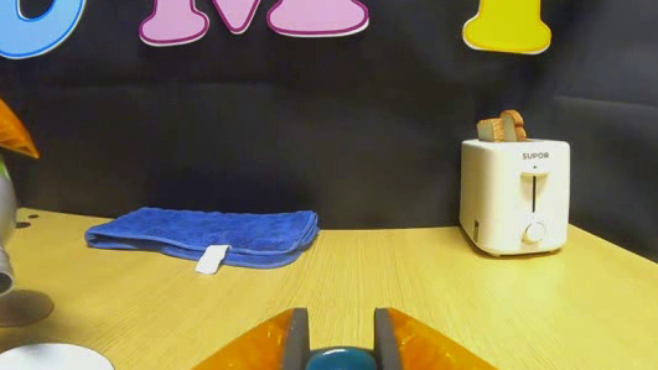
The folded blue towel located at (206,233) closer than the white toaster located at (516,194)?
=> no
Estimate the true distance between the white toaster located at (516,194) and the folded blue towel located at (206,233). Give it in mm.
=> 475 mm
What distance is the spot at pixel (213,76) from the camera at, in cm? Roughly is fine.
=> 62 cm
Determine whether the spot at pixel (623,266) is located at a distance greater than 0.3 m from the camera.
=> yes
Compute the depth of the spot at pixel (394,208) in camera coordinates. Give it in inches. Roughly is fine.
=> 28 in
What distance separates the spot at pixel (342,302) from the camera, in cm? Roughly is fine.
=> 42 cm
